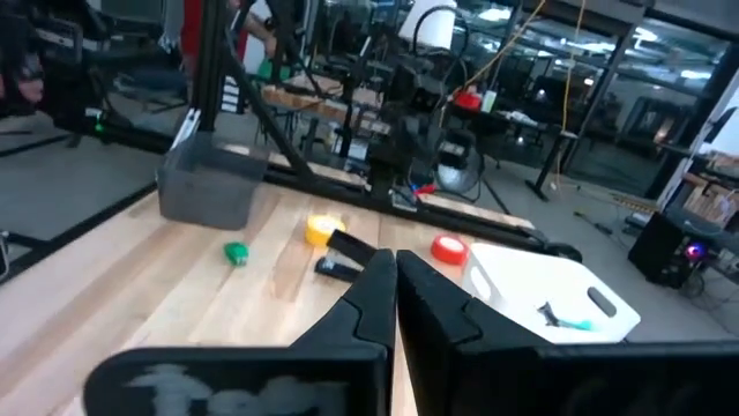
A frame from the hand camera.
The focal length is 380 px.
- please estimate depth for the spot at pixel (719, 223)
Report lengths in metres. A rough figure will do. Digits only.
= 3.2
- camera to the spot at pixel (60, 190) longer than camera to the spot at pixel (714, 217)? Return a boolean.
= False
- Who's closer to the camera, the spot at pixel (221, 242) or the spot at pixel (644, 116)?
= spot at pixel (221, 242)
- Which object, the spot at pixel (561, 216) or the spot at pixel (27, 191), has more distance to the camera?
= spot at pixel (561, 216)
- Distance, the spot at pixel (561, 216) to the spot at pixel (60, 190), in metres? A rough figure will do. Digits only.
= 4.2
